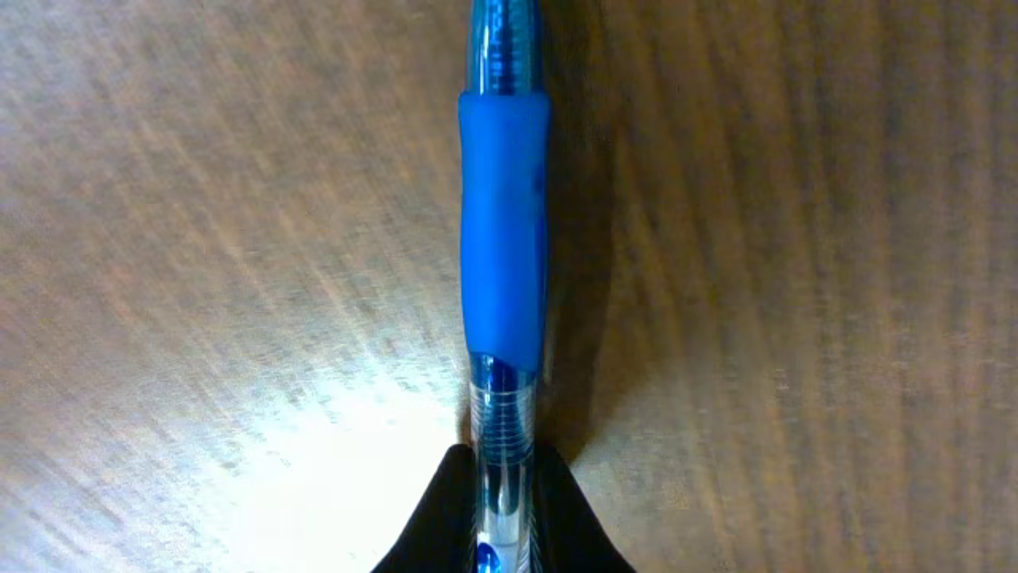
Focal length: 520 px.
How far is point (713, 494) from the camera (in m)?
0.100
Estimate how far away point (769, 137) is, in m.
0.067
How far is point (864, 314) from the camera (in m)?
0.078
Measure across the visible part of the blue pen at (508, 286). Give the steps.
Real size: about 1.2 cm
Endpoints: (462, 286), (544, 286)
Size in pixels = 544 - 462 = 82 px
